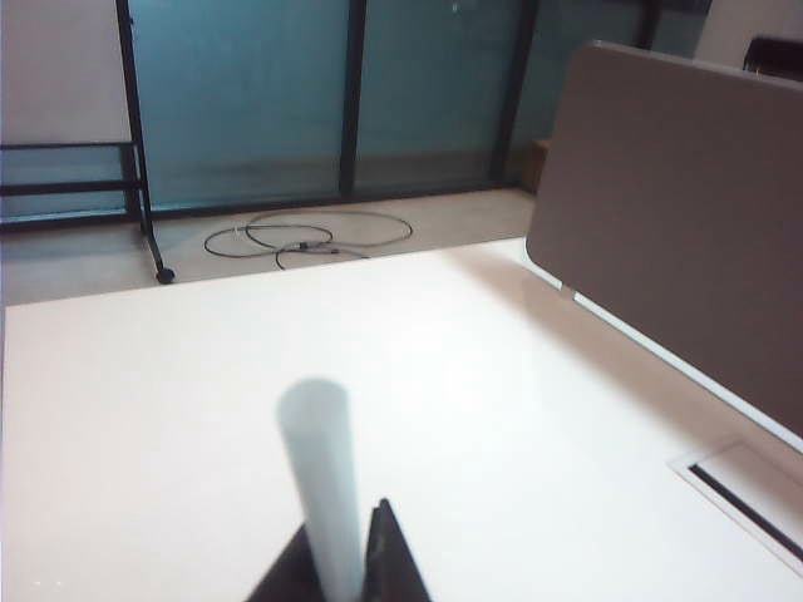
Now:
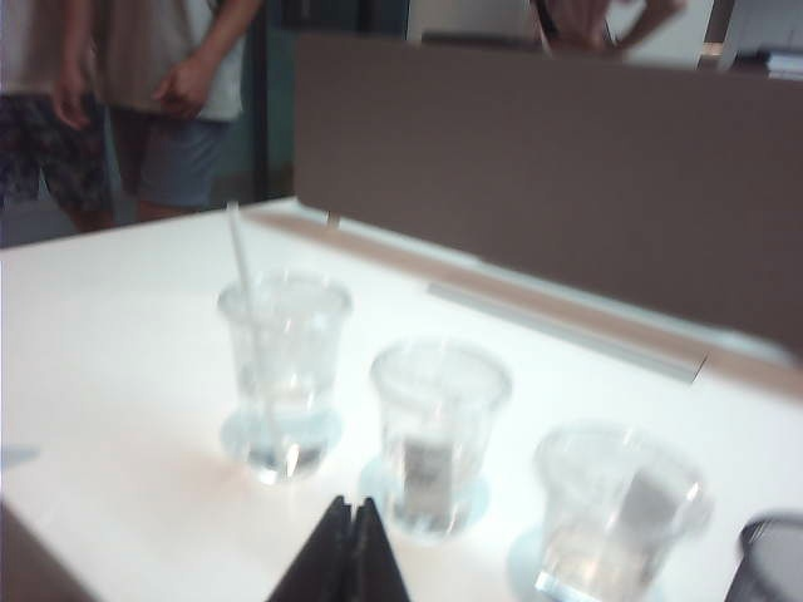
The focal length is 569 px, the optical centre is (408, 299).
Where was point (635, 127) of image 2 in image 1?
out of view
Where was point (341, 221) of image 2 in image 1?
[578, 296]
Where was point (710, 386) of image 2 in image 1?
out of view
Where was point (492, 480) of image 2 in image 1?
out of view
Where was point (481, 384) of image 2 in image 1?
out of view
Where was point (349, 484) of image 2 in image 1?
out of view
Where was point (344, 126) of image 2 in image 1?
[612, 180]
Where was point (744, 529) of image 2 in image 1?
out of view
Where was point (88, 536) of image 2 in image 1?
out of view
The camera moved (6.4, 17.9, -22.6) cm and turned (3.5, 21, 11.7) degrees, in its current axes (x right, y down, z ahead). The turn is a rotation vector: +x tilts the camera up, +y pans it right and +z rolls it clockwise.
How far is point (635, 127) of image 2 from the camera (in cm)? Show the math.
Match in image 1: out of view, so can't triangulate
Depth by eye: about 72.6 cm
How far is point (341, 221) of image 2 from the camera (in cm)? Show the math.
Match in image 1: (578, 296)
Lens distortion: small
Corrected for the turn = (578, 296) rotated by (-3.5, -21, -11.7) degrees = (365, 318)
Parallax in y = 318 - 221 = 97 px
Pixels from centre = 318 - 299 = 19 px
Depth = (focal length * move down - pixels from centre * move ahead) / parallax = (569 * 17.9 - 19 * (-22.6)) / 97 = (10185.1 - (-429.4)) / 97 = 10614.5 / 97 = 109.4 cm
